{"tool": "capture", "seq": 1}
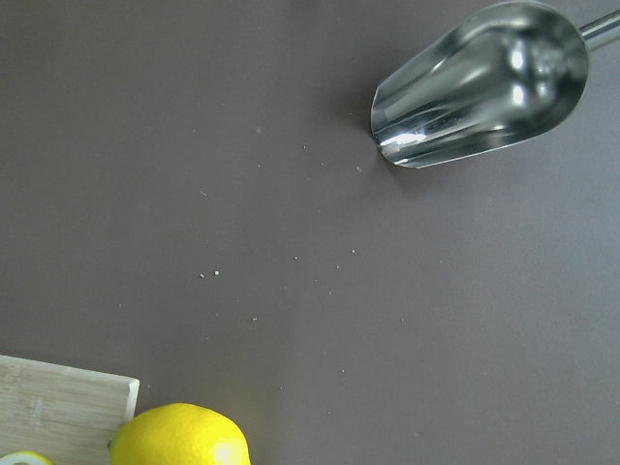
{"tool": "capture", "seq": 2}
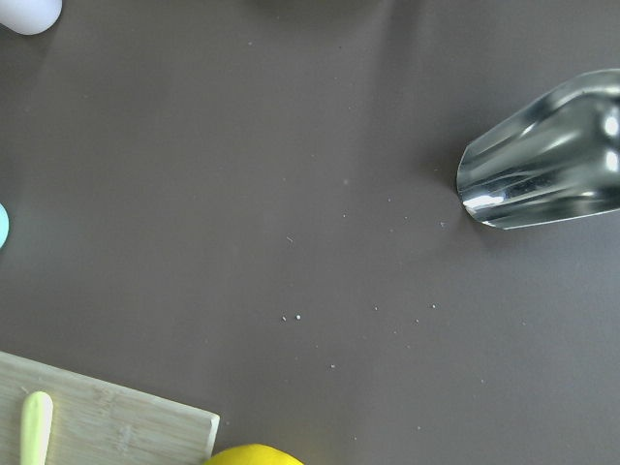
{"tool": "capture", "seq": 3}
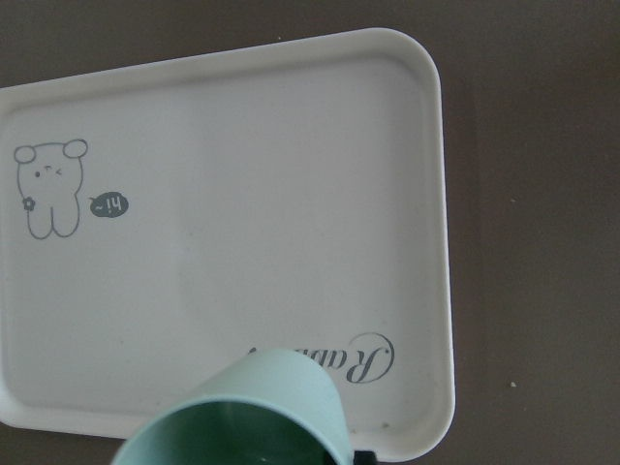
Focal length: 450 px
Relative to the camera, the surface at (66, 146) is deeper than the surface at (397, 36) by 6.0 centimeters.
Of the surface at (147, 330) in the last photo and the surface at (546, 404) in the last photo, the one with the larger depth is the surface at (147, 330) in the last photo.
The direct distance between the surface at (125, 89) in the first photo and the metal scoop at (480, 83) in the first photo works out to 26.6 centimeters.
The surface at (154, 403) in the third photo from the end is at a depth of 32.6 centimeters.
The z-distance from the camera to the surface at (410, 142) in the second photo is 36.3 centimeters.
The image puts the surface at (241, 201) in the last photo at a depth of 26.0 centimeters.
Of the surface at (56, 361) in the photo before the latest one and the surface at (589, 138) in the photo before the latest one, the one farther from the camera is the surface at (56, 361) in the photo before the latest one.
